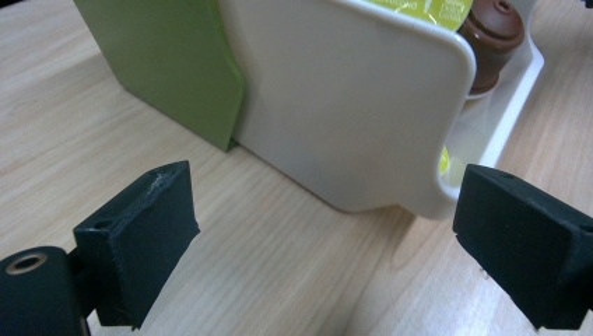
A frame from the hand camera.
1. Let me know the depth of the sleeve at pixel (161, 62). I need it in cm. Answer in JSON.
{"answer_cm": 16.9}
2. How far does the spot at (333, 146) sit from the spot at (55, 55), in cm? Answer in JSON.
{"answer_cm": 29.1}
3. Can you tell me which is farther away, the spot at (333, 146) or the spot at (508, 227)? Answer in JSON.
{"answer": "spot at (333, 146)"}
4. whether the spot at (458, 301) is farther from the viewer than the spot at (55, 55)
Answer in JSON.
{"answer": false}
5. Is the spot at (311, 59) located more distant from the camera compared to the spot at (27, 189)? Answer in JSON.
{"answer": false}
